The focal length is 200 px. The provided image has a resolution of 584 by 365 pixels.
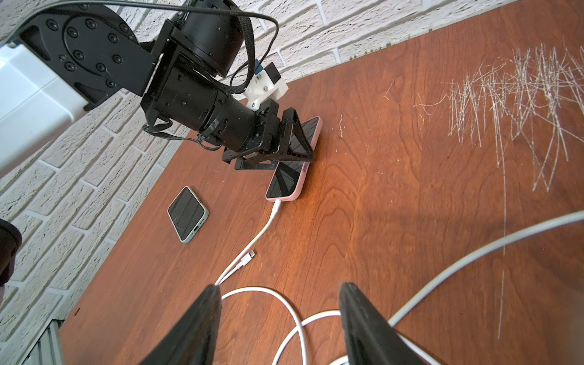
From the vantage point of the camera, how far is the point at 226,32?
20.8cm

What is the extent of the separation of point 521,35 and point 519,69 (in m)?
0.061

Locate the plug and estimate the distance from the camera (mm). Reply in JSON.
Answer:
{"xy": [276, 207], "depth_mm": 314}

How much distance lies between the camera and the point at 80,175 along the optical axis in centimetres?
58.1

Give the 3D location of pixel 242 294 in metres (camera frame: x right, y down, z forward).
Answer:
(-0.053, 0.146, 0.277)

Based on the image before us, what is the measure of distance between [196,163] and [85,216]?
35.0 centimetres

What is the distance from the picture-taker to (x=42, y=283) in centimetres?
52.8

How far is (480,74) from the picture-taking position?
258 millimetres

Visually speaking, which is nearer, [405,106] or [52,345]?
[405,106]

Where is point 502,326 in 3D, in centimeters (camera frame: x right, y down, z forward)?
(15.8, 9.8, 14.6)

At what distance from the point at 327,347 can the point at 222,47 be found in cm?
29.6

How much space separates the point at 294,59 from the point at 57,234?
760mm

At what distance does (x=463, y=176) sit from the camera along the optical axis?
0.209 meters

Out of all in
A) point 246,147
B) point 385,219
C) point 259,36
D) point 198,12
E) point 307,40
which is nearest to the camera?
point 198,12

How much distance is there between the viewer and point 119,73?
173 mm

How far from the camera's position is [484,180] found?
0.647 feet

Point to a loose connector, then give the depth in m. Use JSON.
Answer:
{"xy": [250, 256], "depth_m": 0.301}

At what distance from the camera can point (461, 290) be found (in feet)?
0.547

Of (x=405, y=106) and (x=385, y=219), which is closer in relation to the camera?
(x=385, y=219)
